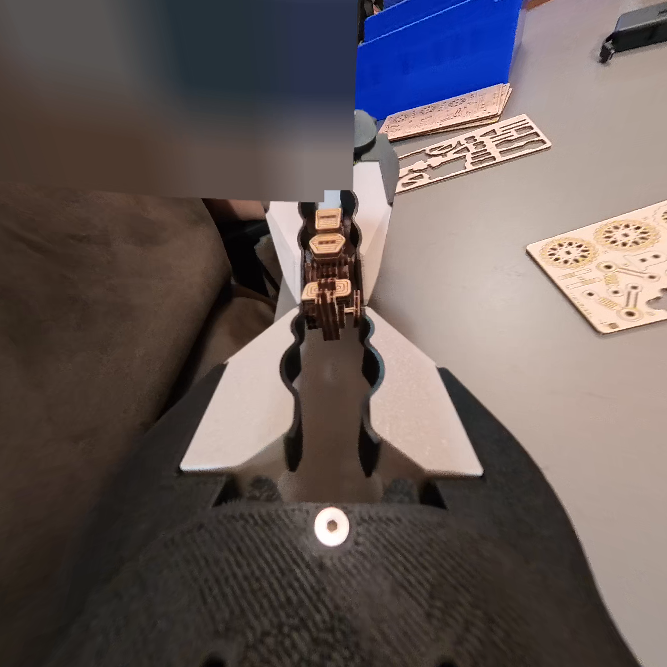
Question: whats closer to the camera the spot at pixel (94,293) or the blue bin at (436,57)
Tell me briefly.
Answer: It looks like the spot at pixel (94,293) is nearer.

Question: How far away does the spot at pixel (656,158) sit from the point where this was shot in millimetres? Tell me briefly.
Answer: About 232 mm.

Question: Estimate the camera's range to the spot at pixel (373,214). I need it in millimetres. Tell me briefly.
Answer: It's about 169 mm away.

Question: How far into the scene is the spot at pixel (579,50), counting from the camera in millimetres? Tell me briefly.
Answer: Roughly 383 mm from the viewpoint.

Question: Of the spot at pixel (544,47) and the spot at pixel (360,498), which has the smaller depth? Tell me briefly.
Answer: The spot at pixel (360,498), I think.

Question: How much distance separates the camera from the spot at pixel (563,108) in millimetres? Tell me briefly.
Answer: I'd estimate 319 mm.

